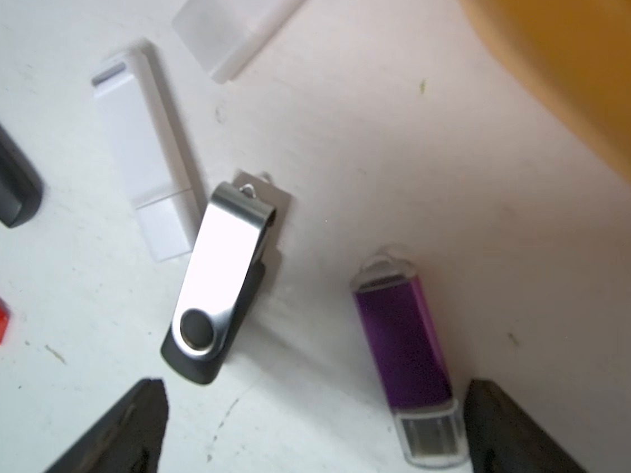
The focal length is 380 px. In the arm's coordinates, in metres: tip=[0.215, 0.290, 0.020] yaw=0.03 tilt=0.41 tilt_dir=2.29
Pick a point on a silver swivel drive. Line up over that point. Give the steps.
Silver swivel drive: pixel (227, 259)
Where the gripper would land: (318, 370)
Error right in the picture ≈ -0.023 m
Error up in the picture ≈ 0.032 m
Picture right, in the arm's axes = (cos(yaw), sin(yaw)) = (cos(0.03), sin(0.03)) = (1.000, 0.030)
Picture up, in the arm's axes = (-sin(yaw), cos(yaw)) = (-0.030, 1.000)
Move = error right · picture right + error up · picture up = -0.023 · (1.000, 0.030) + 0.032 · (-0.030, 1.000) = (-0.024, 0.031) m
Target = tip + move = (0.215, 0.290) + (-0.024, 0.031) = (0.191, 0.321) m
Length of the move = √((-0.024)² + 0.031²) = 0.039 m
Lined up before the move (within 0.02 m)? 0.039 ≥ 0.02, so no
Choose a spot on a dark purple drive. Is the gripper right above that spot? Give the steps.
Dark purple drive: pixel (400, 340)
Where the gripper would land: (318, 370)
Error right in the picture ≈ 0.022 m
Error up in the picture ≈ 0.015 m
Picture right, in the arm's axes = (cos(yaw), sin(yaw)) = (cos(0.03), sin(0.03)) = (1.000, 0.030)
Picture up, in the arm's axes = (-sin(yaw), cos(yaw)) = (-0.030, 1.000)
Move = error right · picture right + error up · picture up = 0.022 · (1.000, 0.030) + 0.015 · (-0.030, 1.000) = (0.022, 0.016) m
Target = tip + move = (0.215, 0.290) + (0.022, 0.016) = (0.237, 0.306) m
Length of the move = √(0.022² + 0.016²) = 0.027 m
Lined up (within 0.02 m)? 0.027 ≥ 0.02, so no
